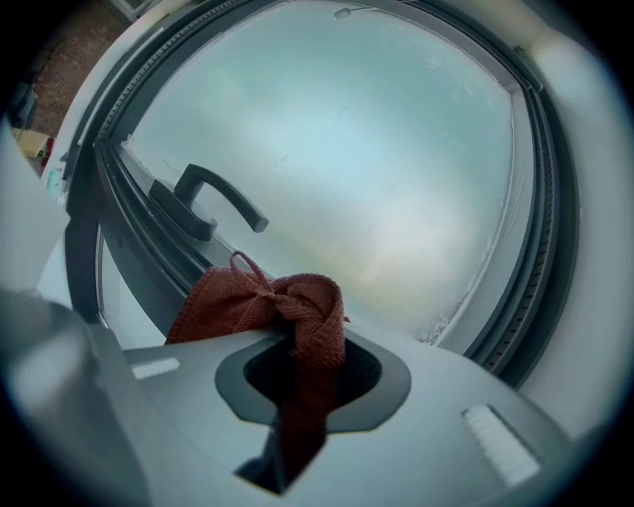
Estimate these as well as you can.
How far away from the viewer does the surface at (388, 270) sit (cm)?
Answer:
15.5 centimetres
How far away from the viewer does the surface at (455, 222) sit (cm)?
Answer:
14.6 centimetres
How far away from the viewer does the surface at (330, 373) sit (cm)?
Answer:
7.0 centimetres
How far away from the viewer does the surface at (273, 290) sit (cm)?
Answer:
9.3 centimetres
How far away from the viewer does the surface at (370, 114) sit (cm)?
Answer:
14.2 centimetres
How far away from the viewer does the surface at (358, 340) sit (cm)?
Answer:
7.5 centimetres
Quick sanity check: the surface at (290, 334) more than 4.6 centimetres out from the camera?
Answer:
yes
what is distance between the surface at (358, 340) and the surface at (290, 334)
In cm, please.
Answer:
3.9 centimetres
